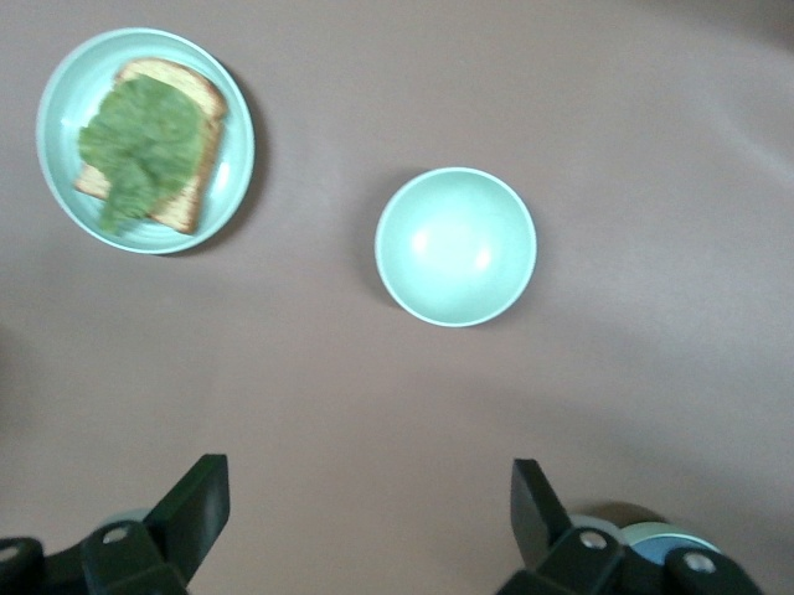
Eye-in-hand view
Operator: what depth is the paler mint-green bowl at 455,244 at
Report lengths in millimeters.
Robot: 451
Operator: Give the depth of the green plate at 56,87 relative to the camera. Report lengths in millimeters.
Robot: 435
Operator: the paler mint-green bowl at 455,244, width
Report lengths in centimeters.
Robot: 13.8
